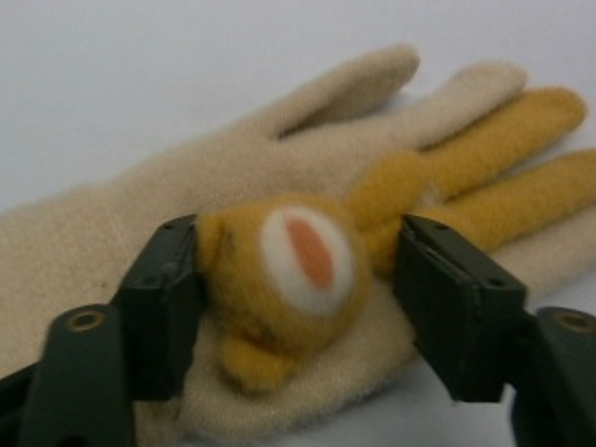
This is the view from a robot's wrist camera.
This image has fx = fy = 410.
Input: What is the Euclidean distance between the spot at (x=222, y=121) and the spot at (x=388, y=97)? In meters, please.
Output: 0.062 metres
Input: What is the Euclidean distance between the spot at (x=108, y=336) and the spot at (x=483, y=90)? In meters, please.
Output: 0.124 metres
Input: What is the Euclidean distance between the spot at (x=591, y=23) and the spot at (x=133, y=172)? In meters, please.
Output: 0.218 metres
